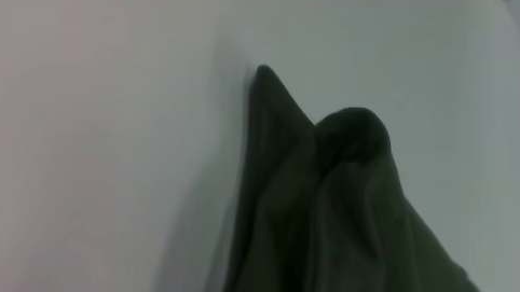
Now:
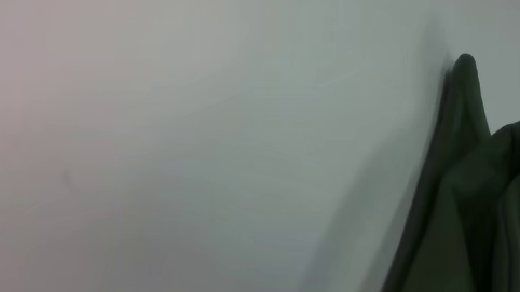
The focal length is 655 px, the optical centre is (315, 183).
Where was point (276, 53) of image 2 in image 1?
[45, 175]
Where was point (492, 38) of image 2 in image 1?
[300, 24]
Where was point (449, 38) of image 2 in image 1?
[247, 53]
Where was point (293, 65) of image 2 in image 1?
[67, 177]
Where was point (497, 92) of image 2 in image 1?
[318, 74]
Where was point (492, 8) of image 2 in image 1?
out of view
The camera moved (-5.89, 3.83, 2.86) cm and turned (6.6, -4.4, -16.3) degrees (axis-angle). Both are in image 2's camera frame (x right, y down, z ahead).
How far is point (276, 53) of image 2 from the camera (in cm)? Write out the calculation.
Same point in image 1: (45, 175)
Lens distortion: small
Without the rotation = (45, 175) rotated by (-6.6, 4.4, 16.3) degrees = (104, 182)
Disparity in x = 104 − 276 = -172 px
Pixels from centre = 104 − 315 = -211 px
Depth = (focal length × move right − pixels from centre × move ahead) / disparity = (655 × (-5.89) − (-211) × 2.86) / (-172) = (-3857.95 − (-603.46)) / (-172) = -3254.49 / (-172) = 18.9 cm
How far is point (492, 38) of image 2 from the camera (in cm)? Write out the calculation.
Same point in image 1: (300, 24)
Lens distortion: small
Without the rotation = (300, 24) rotated by (-6.6, 4.4, 16.3) degrees = (383, 110)
Disparity in x = 383 − 492 = -109 px
Pixels from centre = 383 − 315 = 68 px
Depth = (focal length × move right − pixels from centre × move ahead) / disparity = (655 × (-5.89) − 68 × 2.86) / (-109) = (-3857.95 − 194.48) / (-109) = -4052.43 / (-109) = 37.2 cm
